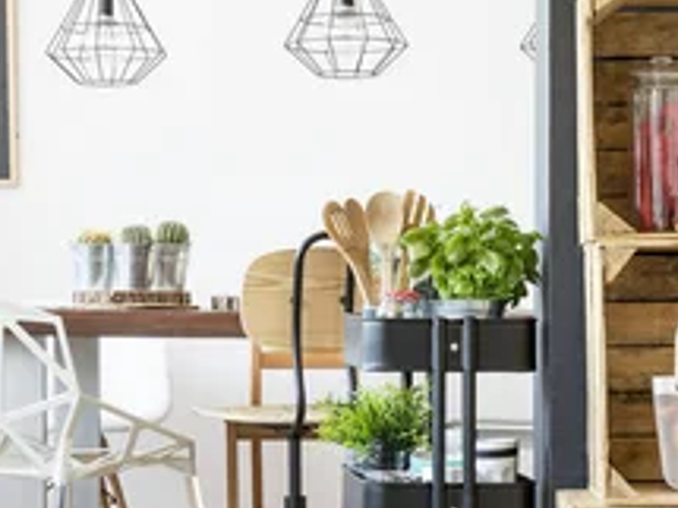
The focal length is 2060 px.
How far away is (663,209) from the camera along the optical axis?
3228mm

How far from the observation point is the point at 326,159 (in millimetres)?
6723

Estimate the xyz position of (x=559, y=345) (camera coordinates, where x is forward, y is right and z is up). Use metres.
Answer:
(3.43, 0.37, -0.15)

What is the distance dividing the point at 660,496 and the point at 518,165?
3.63 m

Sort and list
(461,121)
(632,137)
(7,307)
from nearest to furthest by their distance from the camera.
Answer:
(632,137)
(7,307)
(461,121)

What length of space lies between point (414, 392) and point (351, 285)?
964mm

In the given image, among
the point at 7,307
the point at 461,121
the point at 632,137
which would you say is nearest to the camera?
the point at 632,137

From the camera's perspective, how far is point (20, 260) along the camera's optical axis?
678 cm

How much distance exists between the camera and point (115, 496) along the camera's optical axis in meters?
6.23

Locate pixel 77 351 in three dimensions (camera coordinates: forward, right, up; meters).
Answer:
(5.30, -0.66, -0.25)

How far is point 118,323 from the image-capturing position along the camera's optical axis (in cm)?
502

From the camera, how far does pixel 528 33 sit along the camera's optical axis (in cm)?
668

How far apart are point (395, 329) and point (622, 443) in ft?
1.40

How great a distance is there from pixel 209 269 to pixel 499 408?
1.04 m

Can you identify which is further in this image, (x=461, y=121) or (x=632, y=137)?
(x=461, y=121)

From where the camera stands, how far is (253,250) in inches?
265

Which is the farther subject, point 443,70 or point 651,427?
point 443,70

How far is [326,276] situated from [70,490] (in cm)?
96

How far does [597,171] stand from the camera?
11.1 ft

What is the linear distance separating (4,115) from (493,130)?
158 centimetres

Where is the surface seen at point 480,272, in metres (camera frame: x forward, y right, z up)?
(3.44, 0.24, -0.03)

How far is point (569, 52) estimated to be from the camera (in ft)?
11.2
